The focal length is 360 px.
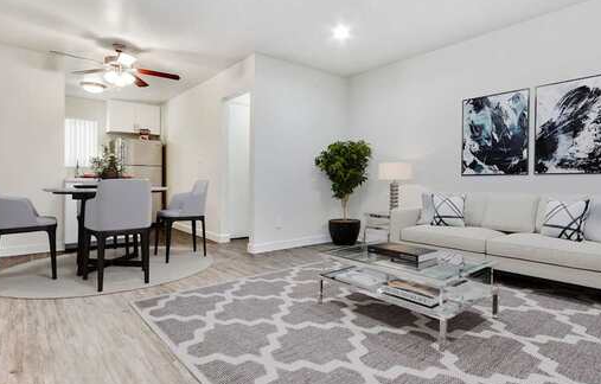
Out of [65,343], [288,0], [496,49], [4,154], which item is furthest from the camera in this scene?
[4,154]

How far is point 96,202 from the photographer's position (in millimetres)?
3101

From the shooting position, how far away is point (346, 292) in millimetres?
2921

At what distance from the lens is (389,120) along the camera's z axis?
16.2 ft

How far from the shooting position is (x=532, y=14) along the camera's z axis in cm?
338

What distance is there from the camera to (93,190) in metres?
3.36

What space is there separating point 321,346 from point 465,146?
307 centimetres

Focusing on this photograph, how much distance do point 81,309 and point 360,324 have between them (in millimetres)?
2017

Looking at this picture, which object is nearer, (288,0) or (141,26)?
(288,0)

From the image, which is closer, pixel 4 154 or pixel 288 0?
pixel 288 0

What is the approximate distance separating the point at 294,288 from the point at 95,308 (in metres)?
1.50

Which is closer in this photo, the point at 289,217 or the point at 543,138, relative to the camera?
the point at 543,138

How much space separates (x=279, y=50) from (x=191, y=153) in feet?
8.87

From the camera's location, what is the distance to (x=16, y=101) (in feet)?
14.8

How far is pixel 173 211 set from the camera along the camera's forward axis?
446 centimetres

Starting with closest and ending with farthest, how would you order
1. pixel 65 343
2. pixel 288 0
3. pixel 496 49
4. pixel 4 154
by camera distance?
pixel 65 343 < pixel 288 0 < pixel 496 49 < pixel 4 154

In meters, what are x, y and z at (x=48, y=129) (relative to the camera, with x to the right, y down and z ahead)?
(-3.24, -0.81, 4.75)

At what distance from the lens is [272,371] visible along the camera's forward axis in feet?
5.90

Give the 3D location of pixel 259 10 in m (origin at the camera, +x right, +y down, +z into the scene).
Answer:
(-0.39, -1.76, 3.42)

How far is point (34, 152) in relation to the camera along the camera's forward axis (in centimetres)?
468

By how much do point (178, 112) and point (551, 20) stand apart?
19.3 feet

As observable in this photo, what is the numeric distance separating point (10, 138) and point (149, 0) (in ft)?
8.92

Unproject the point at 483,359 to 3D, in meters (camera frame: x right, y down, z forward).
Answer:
(0.96, 0.88, 1.85)
